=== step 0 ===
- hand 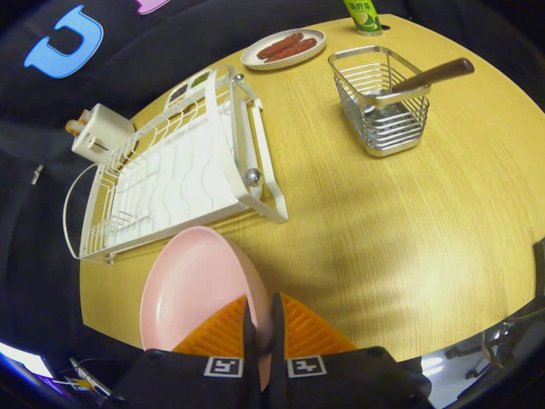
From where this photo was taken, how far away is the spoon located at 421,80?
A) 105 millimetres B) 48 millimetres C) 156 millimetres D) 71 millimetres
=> A
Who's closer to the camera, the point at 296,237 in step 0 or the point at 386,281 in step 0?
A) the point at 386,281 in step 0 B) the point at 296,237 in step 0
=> A
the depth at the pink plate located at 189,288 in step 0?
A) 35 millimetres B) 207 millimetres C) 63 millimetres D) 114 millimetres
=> B
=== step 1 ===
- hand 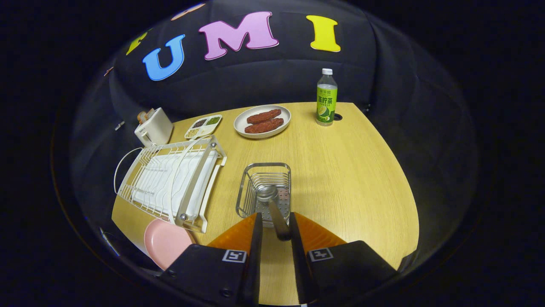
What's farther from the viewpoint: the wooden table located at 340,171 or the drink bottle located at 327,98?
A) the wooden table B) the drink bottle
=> B
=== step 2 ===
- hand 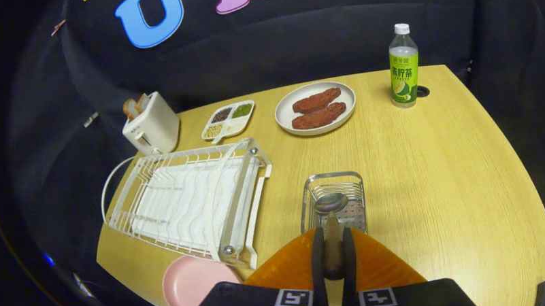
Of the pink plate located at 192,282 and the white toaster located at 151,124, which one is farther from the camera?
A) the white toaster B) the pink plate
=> A
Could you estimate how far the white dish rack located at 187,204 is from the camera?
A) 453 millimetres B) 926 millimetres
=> A
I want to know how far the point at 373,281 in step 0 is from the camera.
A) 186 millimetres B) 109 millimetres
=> A
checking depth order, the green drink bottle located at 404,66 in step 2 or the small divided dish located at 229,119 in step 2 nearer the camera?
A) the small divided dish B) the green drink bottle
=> B
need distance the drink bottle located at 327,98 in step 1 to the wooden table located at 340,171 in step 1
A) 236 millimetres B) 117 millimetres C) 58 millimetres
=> A
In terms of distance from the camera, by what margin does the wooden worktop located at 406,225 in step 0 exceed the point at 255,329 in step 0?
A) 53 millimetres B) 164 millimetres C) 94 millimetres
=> C
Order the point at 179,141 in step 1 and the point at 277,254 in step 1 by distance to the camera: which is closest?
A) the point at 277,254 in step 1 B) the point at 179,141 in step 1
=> A
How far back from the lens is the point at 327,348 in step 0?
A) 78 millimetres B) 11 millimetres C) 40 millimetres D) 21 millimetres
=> A
